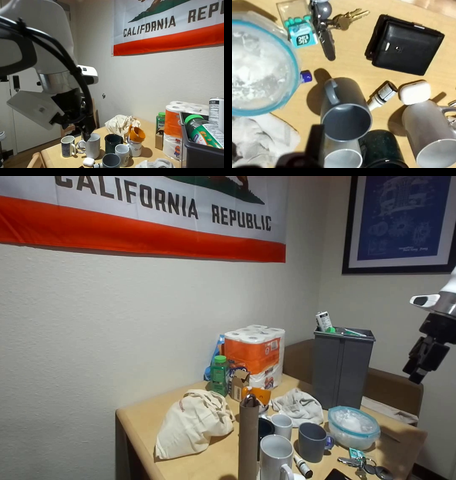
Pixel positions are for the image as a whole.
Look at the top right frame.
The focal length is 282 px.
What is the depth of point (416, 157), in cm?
51.4
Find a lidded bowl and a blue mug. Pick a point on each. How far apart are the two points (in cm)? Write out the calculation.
Lidded bowl: at (238, 67), depth ≈ 39.6 cm
Blue mug: at (385, 160), depth ≈ 56.2 cm
Offset across the image ≈ 28.1 cm
Depth offset = 56.2 − 39.6 = 16.6 cm
Straight-line distance = √(offset across the image² + depth offset²) = √(28.1² + 16.6²) = 32.6 cm
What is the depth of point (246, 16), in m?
0.363
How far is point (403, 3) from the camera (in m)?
0.450
